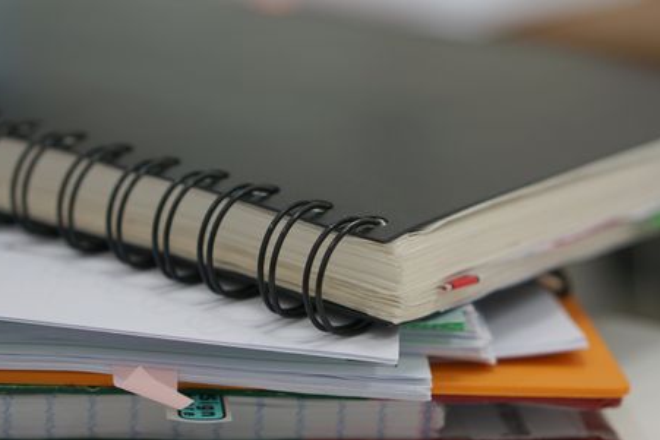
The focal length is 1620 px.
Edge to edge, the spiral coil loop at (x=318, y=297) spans 2.4 centimeters.
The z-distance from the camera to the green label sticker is 34.5 centimeters.
